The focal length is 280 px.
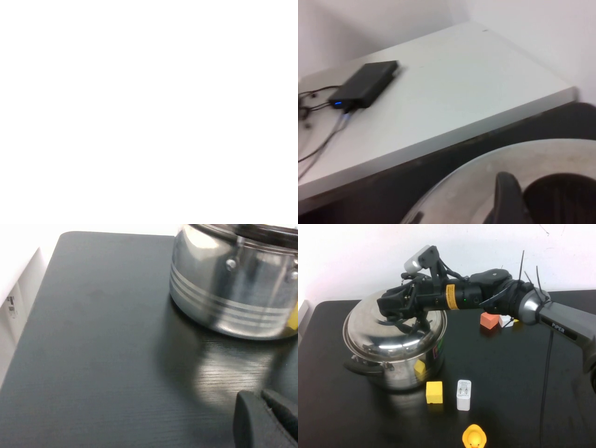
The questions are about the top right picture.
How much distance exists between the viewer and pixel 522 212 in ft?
0.280

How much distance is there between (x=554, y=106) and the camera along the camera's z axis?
496mm

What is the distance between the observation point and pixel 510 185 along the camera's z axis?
102 millimetres
